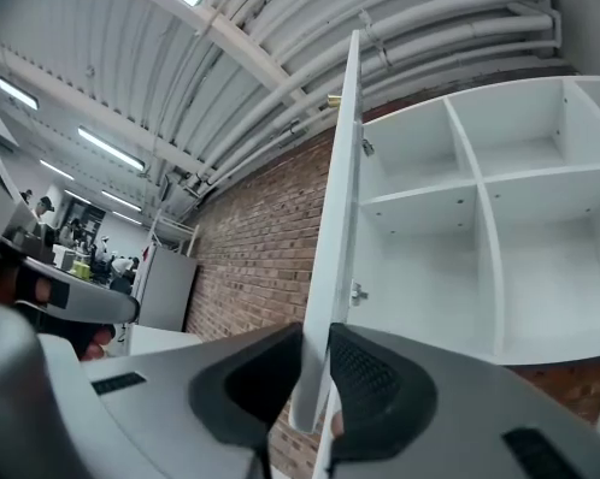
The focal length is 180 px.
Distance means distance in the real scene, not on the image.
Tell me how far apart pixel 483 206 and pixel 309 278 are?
0.742 meters

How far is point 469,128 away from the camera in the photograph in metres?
0.365

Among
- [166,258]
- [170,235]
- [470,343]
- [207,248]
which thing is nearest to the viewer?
[470,343]

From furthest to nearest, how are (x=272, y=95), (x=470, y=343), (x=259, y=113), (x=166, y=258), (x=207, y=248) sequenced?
(x=207, y=248) > (x=166, y=258) > (x=259, y=113) > (x=272, y=95) > (x=470, y=343)

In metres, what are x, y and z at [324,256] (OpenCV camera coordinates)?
(0.015, 0.011, 0.114)

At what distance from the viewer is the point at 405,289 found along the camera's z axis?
465mm

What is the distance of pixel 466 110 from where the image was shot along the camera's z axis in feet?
1.068

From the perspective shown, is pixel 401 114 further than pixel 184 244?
No

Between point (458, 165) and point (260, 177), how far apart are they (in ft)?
5.297

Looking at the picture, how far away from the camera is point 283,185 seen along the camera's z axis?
1343 millimetres

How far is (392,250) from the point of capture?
1.716 ft

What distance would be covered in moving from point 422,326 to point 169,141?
325.9cm

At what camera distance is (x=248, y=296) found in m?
1.163

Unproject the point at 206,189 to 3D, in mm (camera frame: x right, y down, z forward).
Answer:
(-1336, -701, 2426)

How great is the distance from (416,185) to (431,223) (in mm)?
210

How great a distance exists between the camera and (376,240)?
490 mm

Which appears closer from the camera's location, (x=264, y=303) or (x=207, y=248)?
(x=264, y=303)

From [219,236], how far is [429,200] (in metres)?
1.957

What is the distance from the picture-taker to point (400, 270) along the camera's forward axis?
1.614 ft

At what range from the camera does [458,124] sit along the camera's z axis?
0.913 ft

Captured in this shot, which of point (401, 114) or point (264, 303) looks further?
point (264, 303)

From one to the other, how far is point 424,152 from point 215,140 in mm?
2360

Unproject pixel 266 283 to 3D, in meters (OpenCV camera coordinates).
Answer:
(-0.200, 0.263, 1.076)
